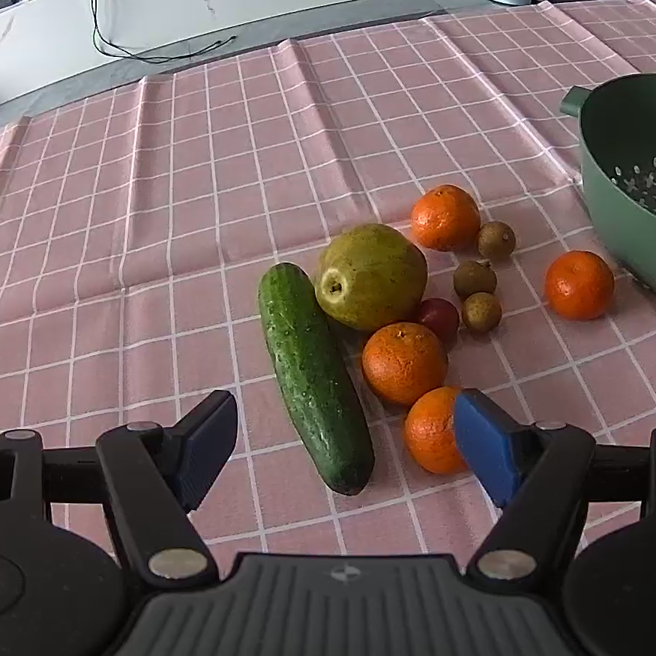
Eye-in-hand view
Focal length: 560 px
Q: Suppose the gripper picks items starting from the bottom of the frame and working up. Which of the dark green cucumber or the pear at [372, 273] does it pick second?
A. the dark green cucumber
B. the pear
A: B
Q: Scanning the photo from top to bottom, which of the dark green cucumber or the pear would you reach last?
A. the pear
B. the dark green cucumber
A: B
